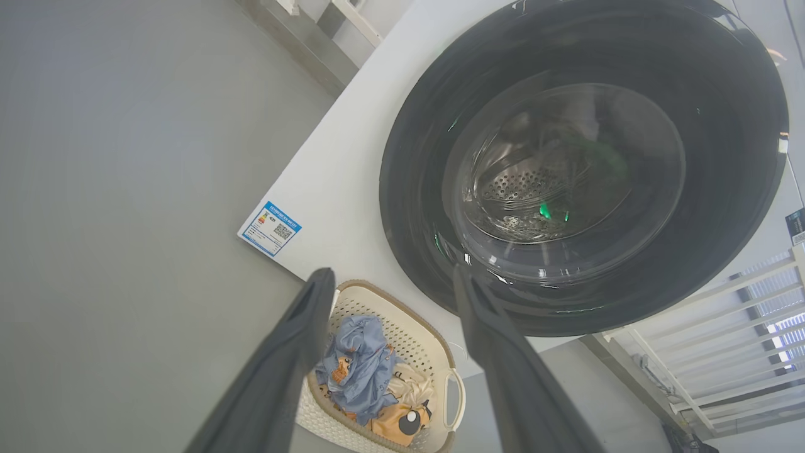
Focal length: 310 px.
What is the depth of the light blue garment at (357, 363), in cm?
51.3
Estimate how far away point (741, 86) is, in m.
0.304
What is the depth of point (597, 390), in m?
1.398
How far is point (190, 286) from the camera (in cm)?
46.2
